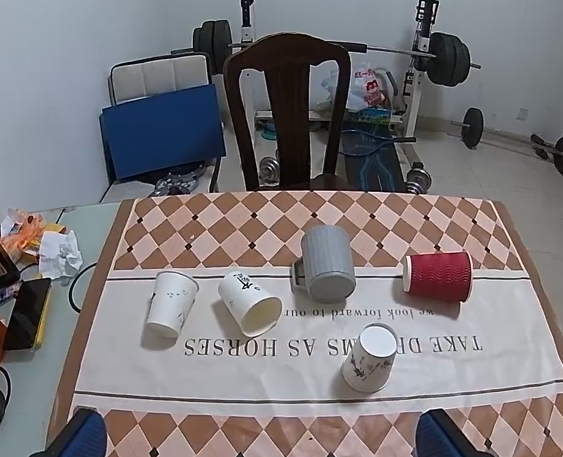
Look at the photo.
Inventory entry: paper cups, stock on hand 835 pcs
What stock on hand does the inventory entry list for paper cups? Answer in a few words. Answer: 835 pcs
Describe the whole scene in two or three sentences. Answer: Several cups and a grey mug sit on a table covered with a diamond-patterned cloth that has printed lettering. Behind the table are a dark wooden chair and another chair holding a blue panel. Weightlifting equipment stands on the pale floor at the back of the room.
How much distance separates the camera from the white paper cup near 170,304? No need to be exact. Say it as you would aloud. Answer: Fifty-five centimetres.
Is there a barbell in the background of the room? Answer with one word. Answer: Yes
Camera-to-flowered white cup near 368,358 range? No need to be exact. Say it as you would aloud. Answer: Forty-six centimetres.
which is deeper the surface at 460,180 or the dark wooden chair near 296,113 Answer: The surface at 460,180.
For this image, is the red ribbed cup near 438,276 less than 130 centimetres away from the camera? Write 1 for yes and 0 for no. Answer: 1
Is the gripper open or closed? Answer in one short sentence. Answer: The gripper is open.
